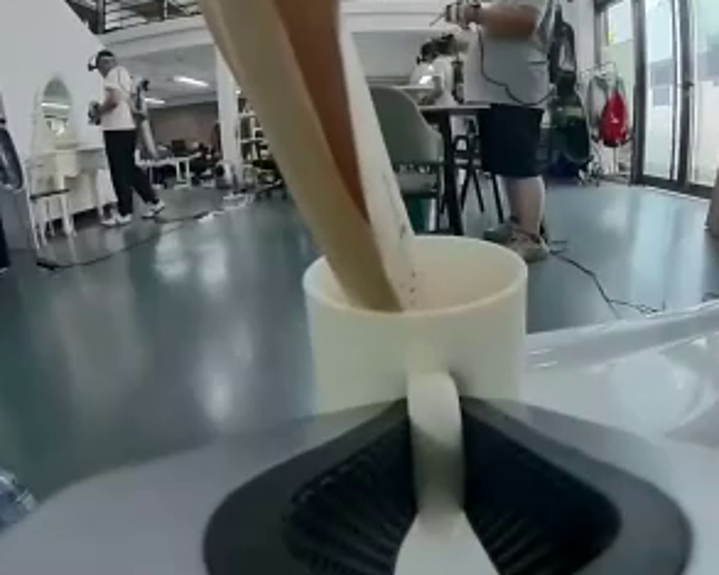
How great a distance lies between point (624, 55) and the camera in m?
3.288

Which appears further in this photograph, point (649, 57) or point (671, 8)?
point (649, 57)

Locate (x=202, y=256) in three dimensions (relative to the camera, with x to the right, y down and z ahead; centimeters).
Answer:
(-95.3, -16.6, 223.7)

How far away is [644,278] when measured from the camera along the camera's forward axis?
133.0cm

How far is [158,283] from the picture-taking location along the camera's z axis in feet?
6.066

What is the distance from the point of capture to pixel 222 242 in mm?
2546

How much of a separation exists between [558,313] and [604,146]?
3674 mm

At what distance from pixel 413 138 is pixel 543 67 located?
0.806m

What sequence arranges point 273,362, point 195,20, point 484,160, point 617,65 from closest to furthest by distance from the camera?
point 273,362 → point 484,160 → point 617,65 → point 195,20

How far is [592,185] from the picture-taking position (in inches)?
149.38

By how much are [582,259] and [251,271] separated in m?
1.693

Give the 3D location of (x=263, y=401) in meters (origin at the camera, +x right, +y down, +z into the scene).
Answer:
(-0.250, 0.296, 0.976)

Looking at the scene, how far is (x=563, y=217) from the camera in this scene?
8.121 feet

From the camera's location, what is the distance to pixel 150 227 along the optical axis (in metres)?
3.184

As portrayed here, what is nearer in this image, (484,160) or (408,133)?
(408,133)

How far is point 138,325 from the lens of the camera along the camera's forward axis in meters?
1.419

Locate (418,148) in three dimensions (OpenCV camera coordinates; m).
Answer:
(0.199, -0.490, 1.236)

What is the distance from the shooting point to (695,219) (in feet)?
6.812

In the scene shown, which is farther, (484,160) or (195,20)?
(195,20)

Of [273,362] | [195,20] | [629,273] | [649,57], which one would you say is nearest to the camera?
[273,362]

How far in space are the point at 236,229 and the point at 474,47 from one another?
2.137 m

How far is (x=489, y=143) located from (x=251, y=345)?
138.3 cm

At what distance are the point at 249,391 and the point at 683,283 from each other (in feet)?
5.562
